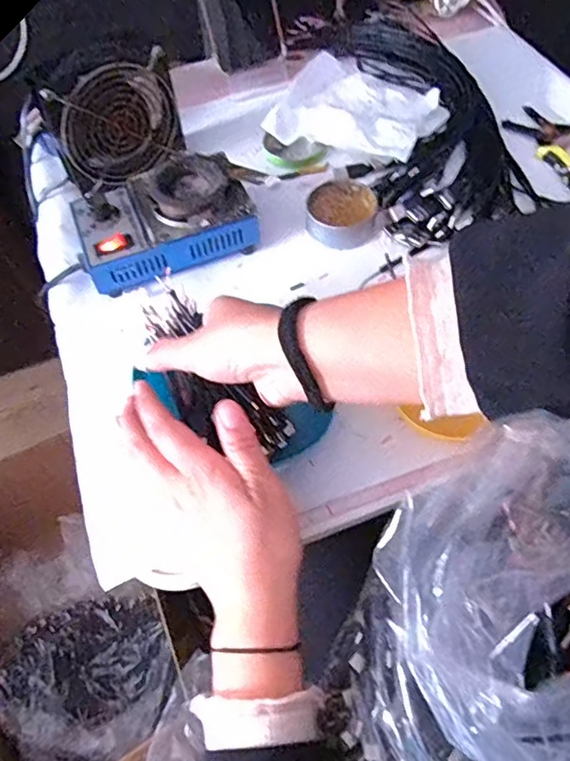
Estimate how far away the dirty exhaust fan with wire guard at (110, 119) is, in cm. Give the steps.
Endpoints: (85, 49), (143, 173)
Actual span: about 13.0 cm
Apparent span = sqrt((143 - 85)^2 + (173 - 49)^2) = 137 px
Focal length: about 560 px
Depth = focal length * actual span / apparent span = 560 * 13.0 / 137 = 53.1 cm
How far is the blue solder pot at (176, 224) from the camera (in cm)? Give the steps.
Endpoints: (76, 230), (251, 172)
Actual span: about 16.6 cm
Apparent span = sqrt((251 - 76)^2 + (230 - 172)^2) = 184 px
Depth = focal length * actual span / apparent span = 560 * 16.6 / 184 = 50.5 cm
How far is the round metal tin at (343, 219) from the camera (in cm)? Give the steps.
Endpoints: (306, 213), (379, 213)
Actual span: about 6.8 cm
Apparent span = 379 - 306 = 73 px
Depth = focal length * actual span / apparent span = 560 * 6.8 / 73 = 52.2 cm
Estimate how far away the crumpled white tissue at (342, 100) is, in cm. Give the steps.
Endpoints: (292, 81), (439, 127)
Actual span: about 16.2 cm
Apparent span = sqrt((439 - 292)^2 + (127 - 81)^2) = 154 px
Depth = focal length * actual span / apparent span = 560 * 16.2 / 154 = 58.9 cm
